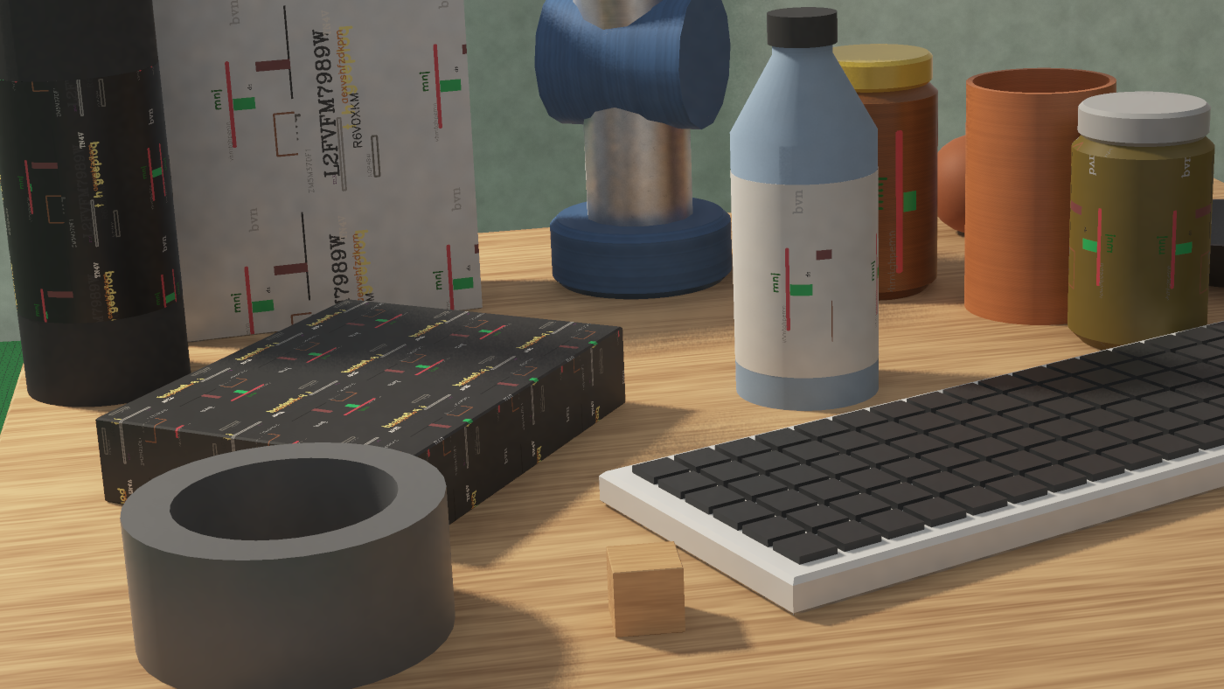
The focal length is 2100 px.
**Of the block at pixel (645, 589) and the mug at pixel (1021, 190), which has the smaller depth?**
The block

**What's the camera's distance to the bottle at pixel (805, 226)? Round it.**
About 0.89 metres

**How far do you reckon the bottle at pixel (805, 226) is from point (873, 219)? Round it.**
About 0.04 metres

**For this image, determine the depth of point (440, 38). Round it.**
About 1.05 metres

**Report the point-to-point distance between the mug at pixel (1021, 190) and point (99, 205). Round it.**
About 0.43 metres

